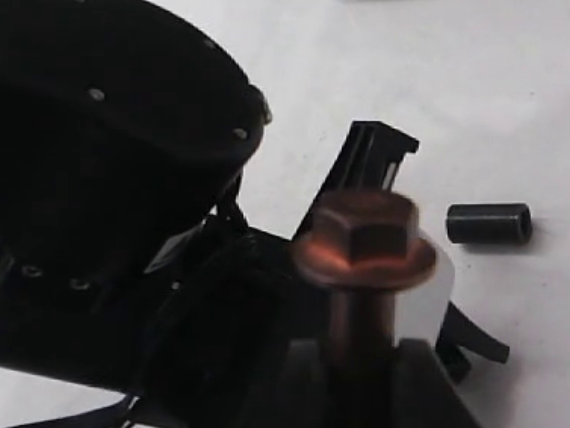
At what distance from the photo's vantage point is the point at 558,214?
0.31 meters

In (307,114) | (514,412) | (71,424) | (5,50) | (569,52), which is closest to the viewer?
(5,50)

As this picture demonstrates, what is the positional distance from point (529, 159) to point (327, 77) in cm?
13.3

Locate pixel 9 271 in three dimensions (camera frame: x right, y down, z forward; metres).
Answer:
(-0.064, 0.013, 0.183)

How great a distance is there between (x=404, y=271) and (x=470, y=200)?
252 mm

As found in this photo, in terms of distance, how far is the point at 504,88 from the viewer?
344 mm

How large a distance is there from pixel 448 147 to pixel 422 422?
27.7cm

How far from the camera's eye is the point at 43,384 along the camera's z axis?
1.443 ft

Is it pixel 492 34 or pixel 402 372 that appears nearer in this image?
pixel 402 372

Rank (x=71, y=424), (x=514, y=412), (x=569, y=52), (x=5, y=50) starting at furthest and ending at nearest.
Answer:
(x=569, y=52) > (x=514, y=412) > (x=71, y=424) > (x=5, y=50)

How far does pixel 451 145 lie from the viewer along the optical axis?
13.72 inches

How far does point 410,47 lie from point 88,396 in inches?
9.96

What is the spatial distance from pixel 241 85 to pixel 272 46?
0.875 feet

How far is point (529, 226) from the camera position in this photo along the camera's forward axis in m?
0.31

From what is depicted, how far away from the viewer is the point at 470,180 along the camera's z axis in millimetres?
335

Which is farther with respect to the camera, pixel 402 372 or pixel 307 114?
pixel 307 114

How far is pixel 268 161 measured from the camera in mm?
411

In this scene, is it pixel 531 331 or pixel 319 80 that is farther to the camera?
pixel 319 80

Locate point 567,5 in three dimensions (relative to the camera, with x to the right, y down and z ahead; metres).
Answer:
(0.136, -0.100, 0.342)

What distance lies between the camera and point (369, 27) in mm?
407

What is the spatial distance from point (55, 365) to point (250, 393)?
5.0cm

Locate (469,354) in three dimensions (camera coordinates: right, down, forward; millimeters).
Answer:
(76, 58, 306)

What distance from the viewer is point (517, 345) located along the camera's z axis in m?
0.30
